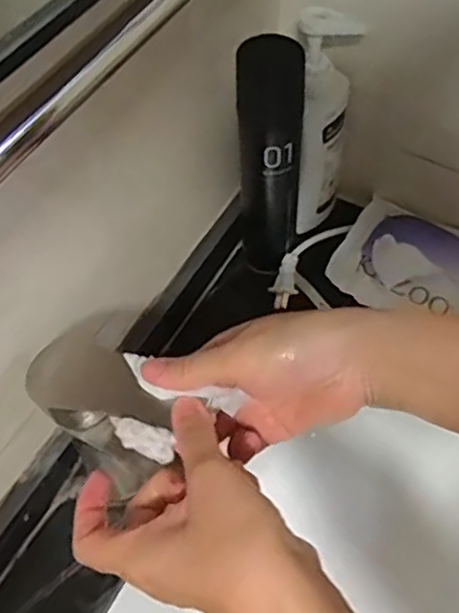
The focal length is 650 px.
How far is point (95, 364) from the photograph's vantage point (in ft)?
1.30

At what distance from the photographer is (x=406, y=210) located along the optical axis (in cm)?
65.4

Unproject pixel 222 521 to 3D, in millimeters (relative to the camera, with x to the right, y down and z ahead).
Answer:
(-3, 96, 302)

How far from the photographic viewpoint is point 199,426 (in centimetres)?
35.4

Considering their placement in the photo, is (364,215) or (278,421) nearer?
(278,421)

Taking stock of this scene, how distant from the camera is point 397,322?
0.35m

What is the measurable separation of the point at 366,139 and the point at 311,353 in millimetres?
342

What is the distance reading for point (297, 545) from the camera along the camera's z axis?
308 mm

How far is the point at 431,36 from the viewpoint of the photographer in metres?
0.51

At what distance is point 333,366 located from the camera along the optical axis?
0.35 meters

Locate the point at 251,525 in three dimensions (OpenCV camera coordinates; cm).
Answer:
(1.0, 9.7, 30.0)

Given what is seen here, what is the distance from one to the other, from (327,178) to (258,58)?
17.0 centimetres

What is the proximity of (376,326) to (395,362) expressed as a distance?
2.1 centimetres

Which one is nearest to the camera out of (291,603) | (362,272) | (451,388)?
(291,603)

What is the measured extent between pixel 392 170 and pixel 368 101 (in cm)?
7.8

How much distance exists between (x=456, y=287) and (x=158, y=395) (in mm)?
335

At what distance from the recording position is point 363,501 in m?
0.64

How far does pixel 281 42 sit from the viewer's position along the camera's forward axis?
0.46 meters

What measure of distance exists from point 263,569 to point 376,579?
0.38 meters

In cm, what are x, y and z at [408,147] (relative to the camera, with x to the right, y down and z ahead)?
(17.0, -15.1, 60.4)

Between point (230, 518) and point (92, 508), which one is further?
point (92, 508)

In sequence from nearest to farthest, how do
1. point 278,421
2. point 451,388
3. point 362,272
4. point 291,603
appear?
point 291,603 < point 451,388 < point 278,421 < point 362,272
